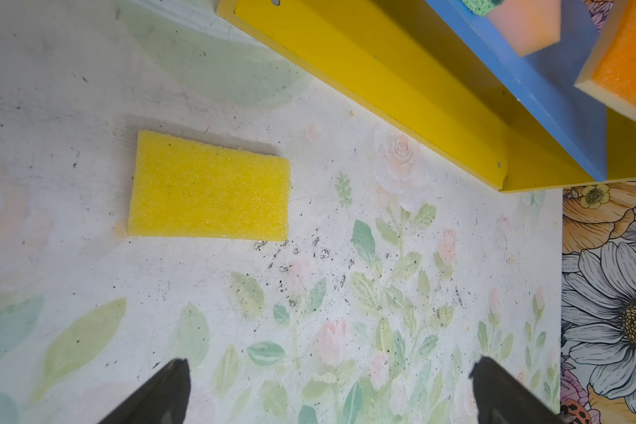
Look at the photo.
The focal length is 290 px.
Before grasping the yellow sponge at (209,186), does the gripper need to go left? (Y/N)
Y
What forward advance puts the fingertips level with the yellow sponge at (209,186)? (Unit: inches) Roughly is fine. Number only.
6
